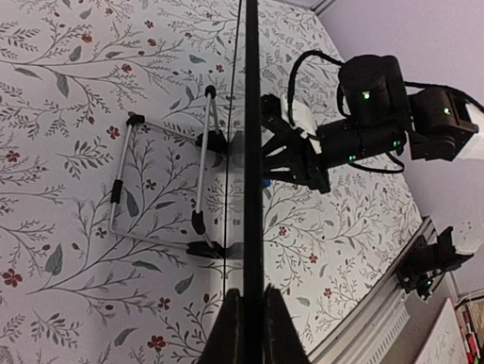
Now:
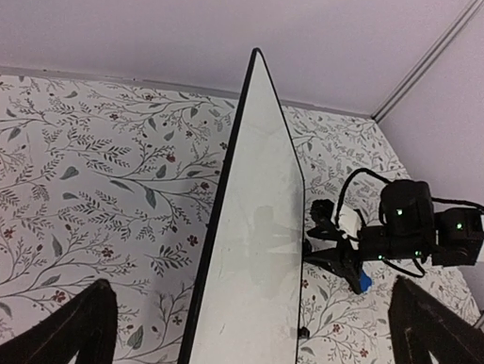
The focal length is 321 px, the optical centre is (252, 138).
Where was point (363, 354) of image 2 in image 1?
[313, 259]
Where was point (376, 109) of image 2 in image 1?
[316, 1]
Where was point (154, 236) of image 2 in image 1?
[68, 130]
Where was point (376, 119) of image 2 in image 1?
[316, 11]
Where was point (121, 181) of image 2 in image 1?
[27, 68]
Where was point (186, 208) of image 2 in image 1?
[105, 95]
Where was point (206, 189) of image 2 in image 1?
[128, 71]
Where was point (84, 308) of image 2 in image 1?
on the gripper
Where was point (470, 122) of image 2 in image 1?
[418, 23]
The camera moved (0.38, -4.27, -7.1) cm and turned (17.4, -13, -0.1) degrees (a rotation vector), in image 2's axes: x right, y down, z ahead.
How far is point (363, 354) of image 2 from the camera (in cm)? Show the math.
Same point in image 1: (313, 259)
Lens distortion: too large to triangulate
Depth by eye ≈ 43.6 cm
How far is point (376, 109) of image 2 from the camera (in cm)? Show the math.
Same point in image 1: (316, 1)
Lens distortion: too large to triangulate
Depth by eye ≈ 103.8 cm
